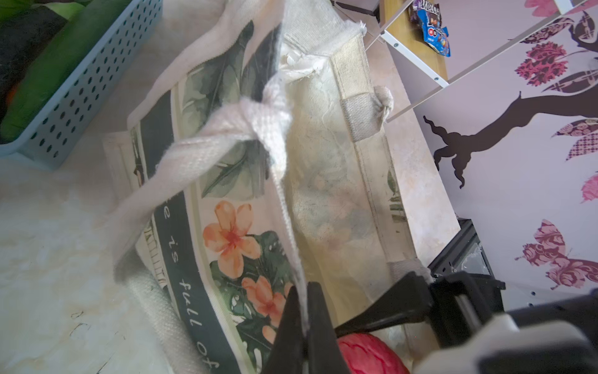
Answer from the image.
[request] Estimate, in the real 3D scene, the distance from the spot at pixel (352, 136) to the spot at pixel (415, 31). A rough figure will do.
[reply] 36 cm or so.
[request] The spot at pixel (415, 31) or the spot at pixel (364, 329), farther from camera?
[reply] It's the spot at pixel (415, 31).
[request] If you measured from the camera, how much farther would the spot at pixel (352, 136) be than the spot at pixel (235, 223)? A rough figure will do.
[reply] Looks like 9 cm.
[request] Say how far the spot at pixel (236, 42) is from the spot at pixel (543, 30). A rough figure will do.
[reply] It comes to 74 cm.
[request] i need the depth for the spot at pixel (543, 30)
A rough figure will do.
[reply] About 46 cm.
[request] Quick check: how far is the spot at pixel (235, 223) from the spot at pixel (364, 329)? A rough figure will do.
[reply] Around 12 cm.
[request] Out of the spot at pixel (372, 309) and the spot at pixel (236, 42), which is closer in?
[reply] The spot at pixel (236, 42) is closer to the camera.
